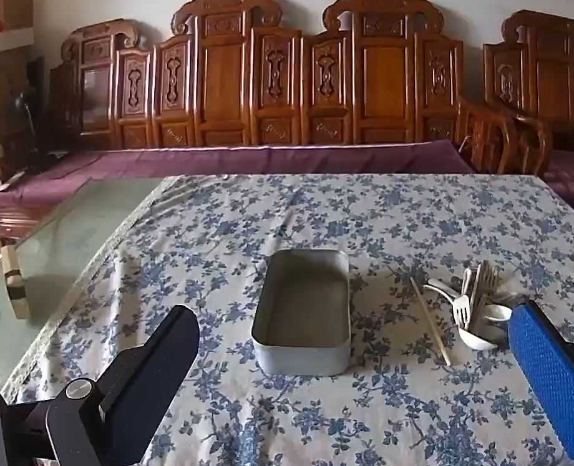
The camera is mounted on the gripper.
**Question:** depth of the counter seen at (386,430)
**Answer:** 381 millimeters

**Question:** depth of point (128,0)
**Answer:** 1551 millimeters

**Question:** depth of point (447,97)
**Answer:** 1472 millimeters

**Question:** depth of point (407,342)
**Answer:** 494 millimeters

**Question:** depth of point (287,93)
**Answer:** 1578 millimeters

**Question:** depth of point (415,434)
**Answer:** 369 millimeters

